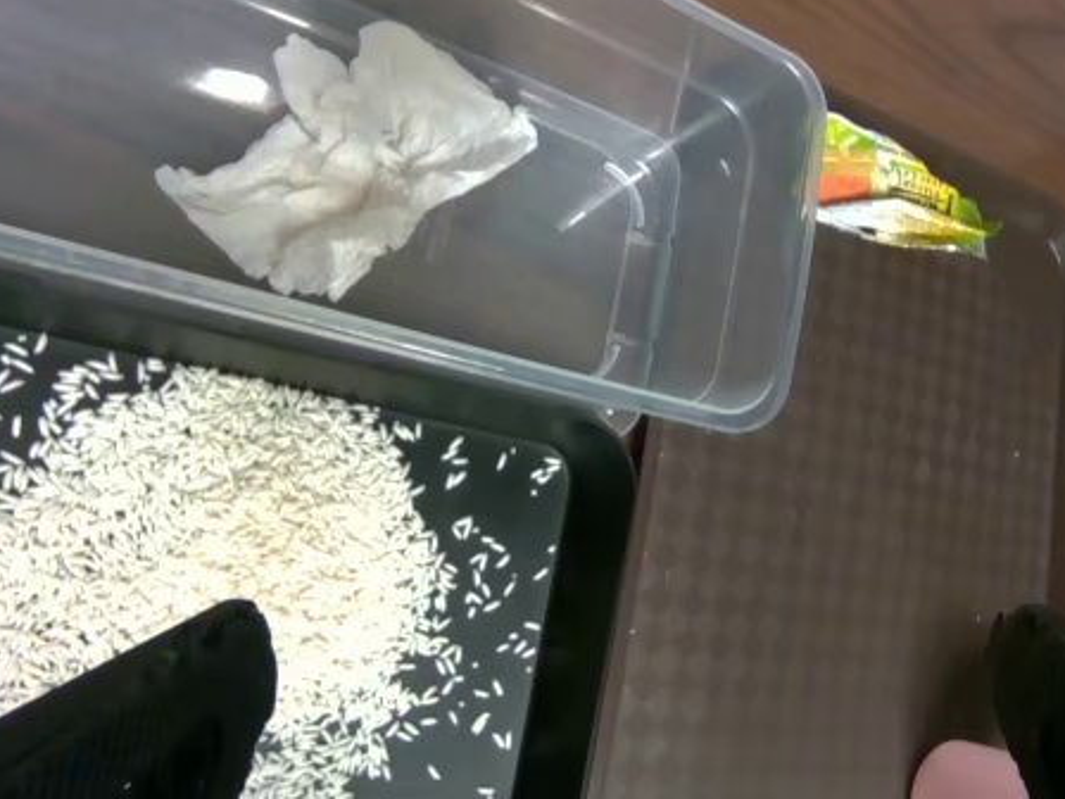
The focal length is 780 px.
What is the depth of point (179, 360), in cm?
26.0
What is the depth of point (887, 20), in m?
0.439
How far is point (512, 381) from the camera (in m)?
0.216
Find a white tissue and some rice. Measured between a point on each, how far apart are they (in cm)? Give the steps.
White tissue: pixel (395, 134), depth: about 27.1 cm
Rice: pixel (205, 491), depth: about 25.9 cm
Difference across the image: about 13.8 cm
Depth difference = 27.1 - 25.9 = 1.2 cm
Total distance = sqrt(difference across the image^2 + depth difference^2) = sqrt(13.8^2 + 1.2^2) = 13.9 cm
